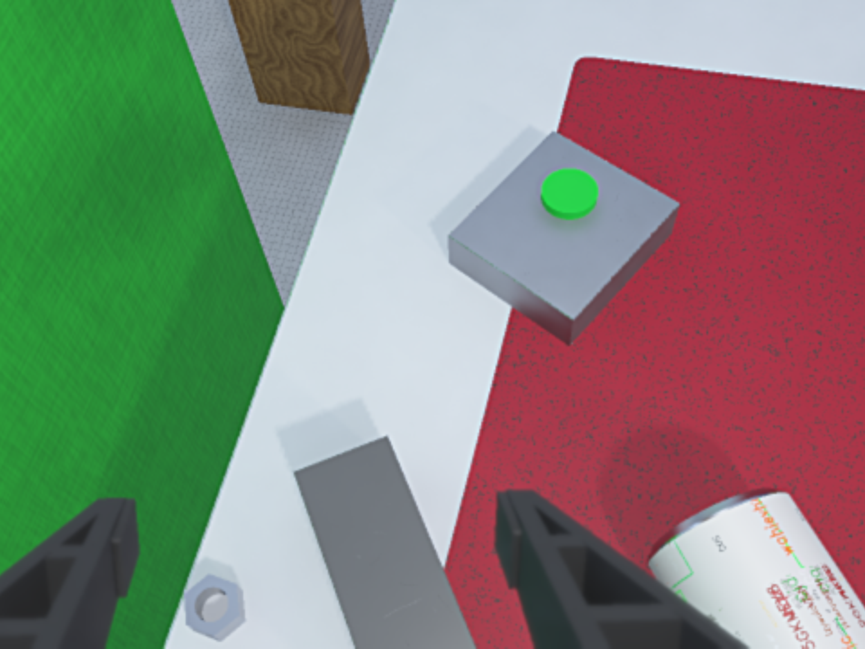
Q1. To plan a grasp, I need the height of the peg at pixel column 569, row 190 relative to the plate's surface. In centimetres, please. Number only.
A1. 0.6

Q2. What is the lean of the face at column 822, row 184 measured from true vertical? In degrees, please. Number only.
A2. 90

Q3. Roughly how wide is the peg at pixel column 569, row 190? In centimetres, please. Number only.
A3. 3.0

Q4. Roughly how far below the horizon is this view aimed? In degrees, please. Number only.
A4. 61

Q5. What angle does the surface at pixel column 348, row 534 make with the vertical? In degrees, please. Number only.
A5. 90

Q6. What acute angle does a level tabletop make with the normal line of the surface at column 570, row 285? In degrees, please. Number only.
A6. 90

